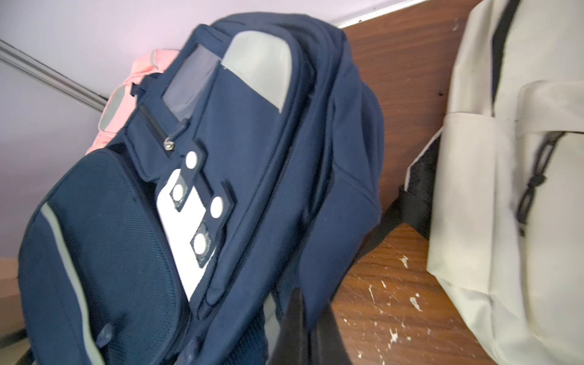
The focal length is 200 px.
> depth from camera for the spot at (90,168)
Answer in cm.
22.2
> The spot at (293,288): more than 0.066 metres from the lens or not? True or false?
true
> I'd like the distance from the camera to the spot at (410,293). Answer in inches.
8.8
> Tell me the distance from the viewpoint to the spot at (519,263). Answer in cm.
17.0
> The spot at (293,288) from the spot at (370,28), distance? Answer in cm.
42.6
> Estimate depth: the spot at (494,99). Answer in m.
0.202
